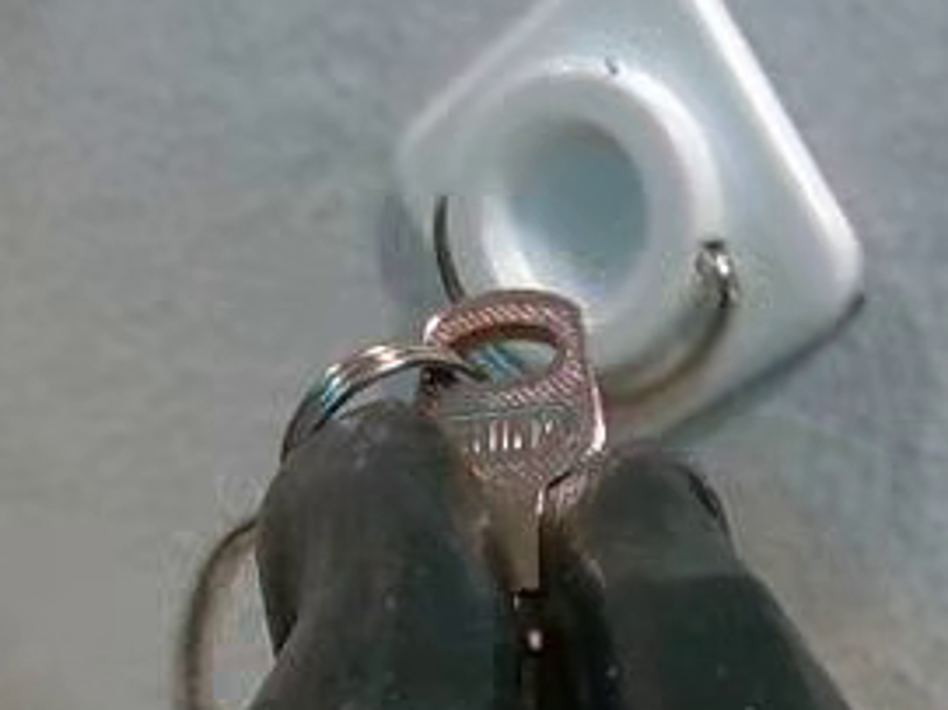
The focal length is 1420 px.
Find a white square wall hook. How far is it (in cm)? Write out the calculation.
Location: (613, 159)
Edges: (516, 22), (728, 393)
Apparent size = √((728 - 516)² + (393 - 22)²) = 427 px
Real size ≈ 4.4 cm
Depth = focal length × real size / apparent size = 1420 × 4.4 / 427 = 14.6 cm
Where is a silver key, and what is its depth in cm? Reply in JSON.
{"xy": [526, 424], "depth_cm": 12.3}
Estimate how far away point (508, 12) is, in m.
0.154
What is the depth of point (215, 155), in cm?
18.8
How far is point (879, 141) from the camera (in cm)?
13.0
